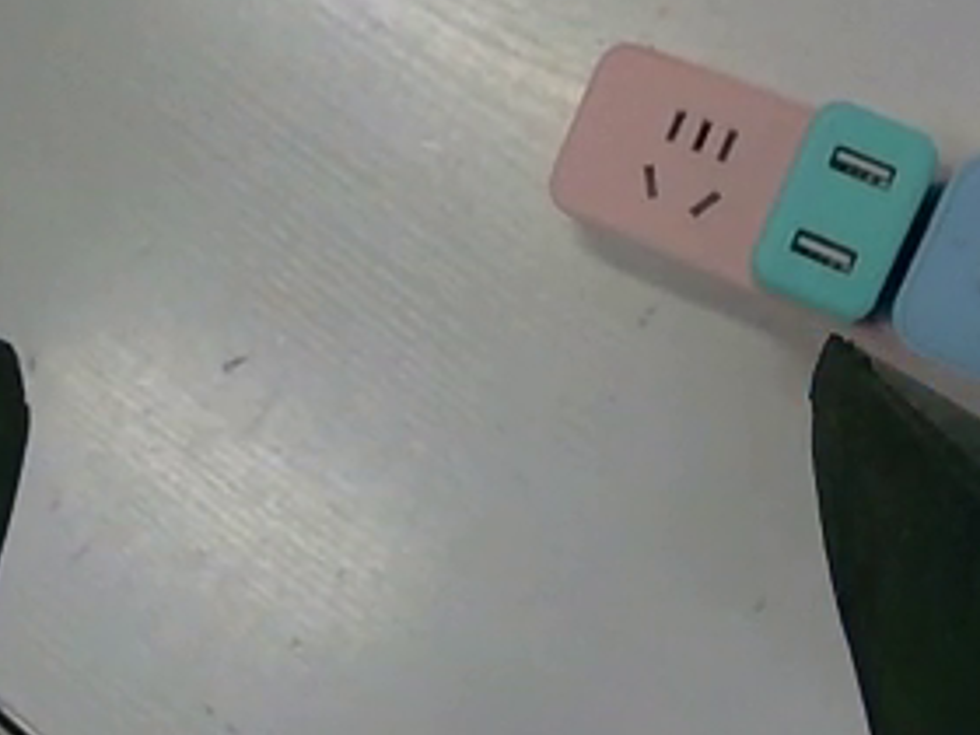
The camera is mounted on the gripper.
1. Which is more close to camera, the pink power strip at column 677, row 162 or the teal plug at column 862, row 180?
The teal plug.
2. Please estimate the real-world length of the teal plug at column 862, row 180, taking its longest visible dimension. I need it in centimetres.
Approx. 3.9 centimeters.
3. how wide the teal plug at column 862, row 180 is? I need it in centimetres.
Approx. 2.5 centimeters.
